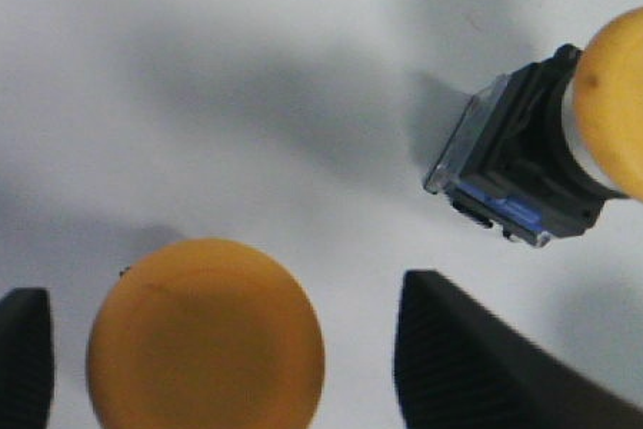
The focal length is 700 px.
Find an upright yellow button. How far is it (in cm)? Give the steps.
Location: (205, 362)
Opposite edges: (87, 364), (325, 364)
Size in the image = 325 - 87 = 238 px
Physical size ≈ 4.0 cm
Depth = focal length × physical size / size in the image = 700 × 4.0 / 238 = 11.8 cm
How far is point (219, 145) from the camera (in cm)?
20.2
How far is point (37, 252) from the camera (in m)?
0.194
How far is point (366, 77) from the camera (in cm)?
20.9
